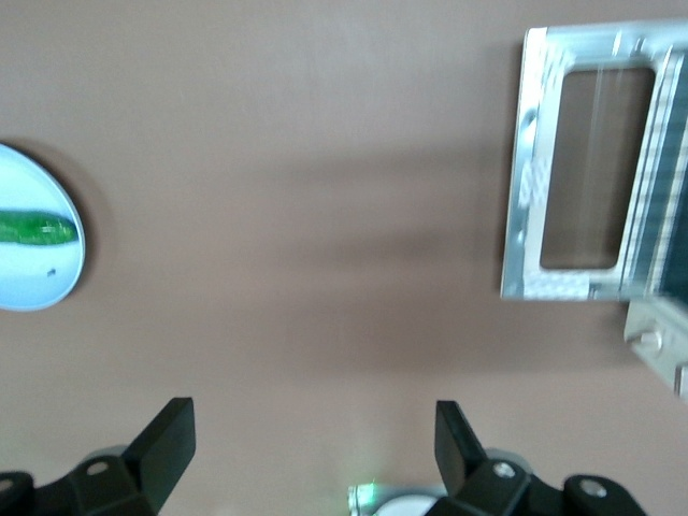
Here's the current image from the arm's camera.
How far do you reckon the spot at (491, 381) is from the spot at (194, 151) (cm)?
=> About 50.8 centimeters.
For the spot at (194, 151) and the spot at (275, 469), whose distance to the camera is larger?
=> The spot at (275, 469).
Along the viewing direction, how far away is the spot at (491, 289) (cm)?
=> About 54.4 centimeters.
